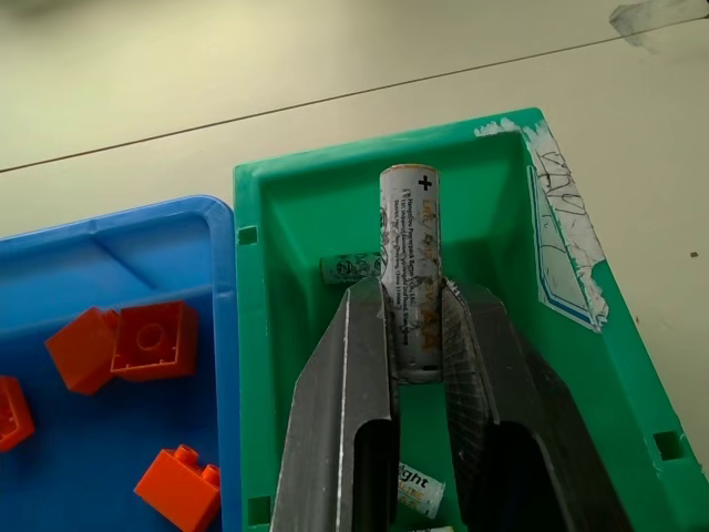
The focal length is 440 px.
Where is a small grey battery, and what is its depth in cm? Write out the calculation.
Location: (410, 227)
Edges: (408, 164), (413, 382)
Size in the image = √((413 − 408)² + (382 − 164)²) = 218 px
Real size ≈ 4.7 cm
Depth = focal length × real size ÷ size in the image = 440 × 4.7 ÷ 218 = 9.5 cm
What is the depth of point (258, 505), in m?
0.118
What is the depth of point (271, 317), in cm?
14.4
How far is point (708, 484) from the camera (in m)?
0.101
